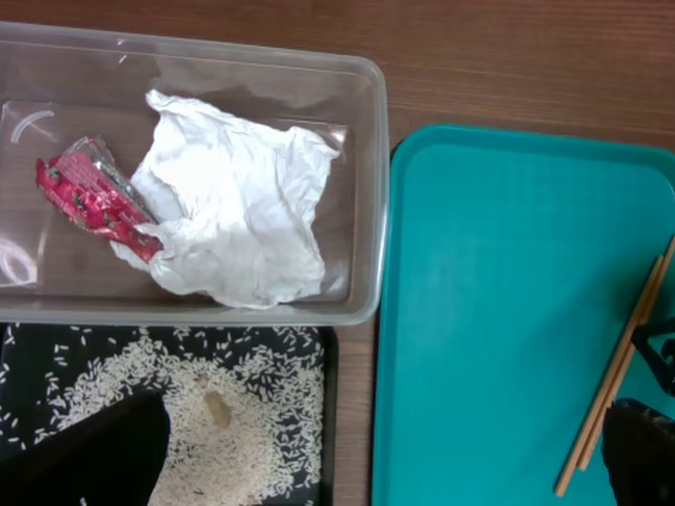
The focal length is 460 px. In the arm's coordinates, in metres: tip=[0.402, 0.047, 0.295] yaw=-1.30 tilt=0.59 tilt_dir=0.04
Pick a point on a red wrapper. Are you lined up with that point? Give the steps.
Red wrapper: pixel (85, 187)
Spot straight below the gripper: (334, 335)
Gap right in the picture ≈ -0.191 m
Gap up in the picture ≈ 0.112 m
Picture right, in the arm's axes = (cos(yaw), sin(yaw)) = (cos(-1.30), sin(-1.30)) = (0.267, -0.964)
Picture up, in the arm's axes = (-sin(yaw), cos(yaw)) = (0.964, 0.267)
Move = gap right * picture right + gap up * picture up = -0.191 * (0.267, -0.964) + 0.112 * (0.964, 0.267) = (0.057, 0.214) m
New position = tip + move = (0.402, 0.047) + (0.057, 0.214) = (0.459, 0.261) m
Length of the move = sqrt(0.057^2 + 0.214^2) = 0.221 m
Lined up (within 0.02 m)? 0.221 >= 0.02, so no
